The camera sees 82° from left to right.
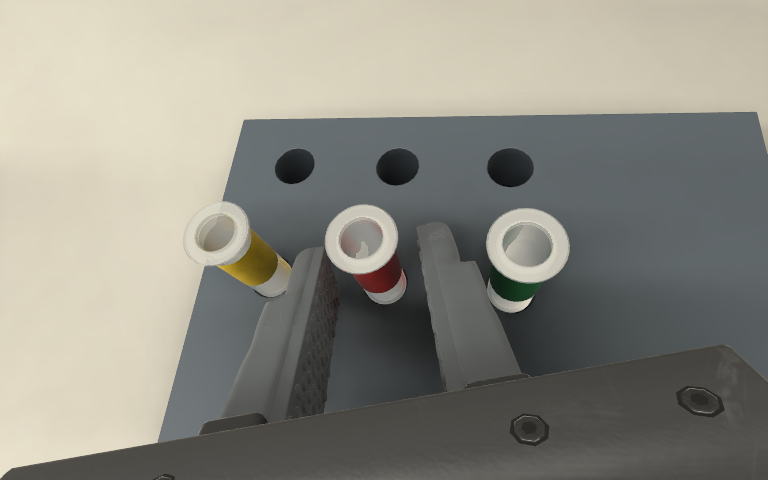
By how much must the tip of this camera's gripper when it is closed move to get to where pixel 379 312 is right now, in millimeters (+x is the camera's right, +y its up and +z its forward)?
(1, -19, 7)

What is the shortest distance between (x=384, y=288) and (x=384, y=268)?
0.016 m

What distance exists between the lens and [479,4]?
0.835 feet

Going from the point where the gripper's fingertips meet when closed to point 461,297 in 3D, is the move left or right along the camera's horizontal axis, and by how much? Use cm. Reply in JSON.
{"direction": "right", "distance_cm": 2.1}

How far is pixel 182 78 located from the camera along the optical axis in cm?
27.0

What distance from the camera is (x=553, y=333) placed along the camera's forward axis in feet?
0.484

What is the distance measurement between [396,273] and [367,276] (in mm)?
14

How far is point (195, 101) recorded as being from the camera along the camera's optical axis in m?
0.261

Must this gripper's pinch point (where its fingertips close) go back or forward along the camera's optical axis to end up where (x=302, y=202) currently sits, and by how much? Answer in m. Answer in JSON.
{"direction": "forward", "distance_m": 0.030}

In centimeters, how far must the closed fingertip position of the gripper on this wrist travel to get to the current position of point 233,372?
6.7

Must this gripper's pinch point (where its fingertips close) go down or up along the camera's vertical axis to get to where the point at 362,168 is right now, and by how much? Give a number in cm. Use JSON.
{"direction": "up", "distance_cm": 3.7}

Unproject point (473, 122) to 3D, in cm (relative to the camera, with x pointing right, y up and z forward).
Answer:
(3.7, 4.9, 18.4)

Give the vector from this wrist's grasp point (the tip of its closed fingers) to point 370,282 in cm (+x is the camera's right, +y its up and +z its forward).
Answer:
(-0.2, -0.6, -1.6)

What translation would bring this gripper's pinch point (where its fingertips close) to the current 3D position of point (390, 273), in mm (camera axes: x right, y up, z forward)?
(4, -3, -16)

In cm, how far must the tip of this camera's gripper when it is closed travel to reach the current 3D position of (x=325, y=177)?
5.2

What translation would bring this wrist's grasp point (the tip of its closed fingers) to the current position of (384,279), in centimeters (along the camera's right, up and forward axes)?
(0.3, -0.5, -1.5)

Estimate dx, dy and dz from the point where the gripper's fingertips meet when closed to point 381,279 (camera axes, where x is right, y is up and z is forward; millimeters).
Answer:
(2, -5, -17)

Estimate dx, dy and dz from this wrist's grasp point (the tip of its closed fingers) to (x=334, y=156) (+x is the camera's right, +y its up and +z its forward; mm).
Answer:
(-19, 43, 36)

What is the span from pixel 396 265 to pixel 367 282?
11mm

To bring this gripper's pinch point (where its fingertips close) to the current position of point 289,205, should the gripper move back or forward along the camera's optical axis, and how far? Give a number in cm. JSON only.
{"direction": "forward", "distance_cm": 3.1}
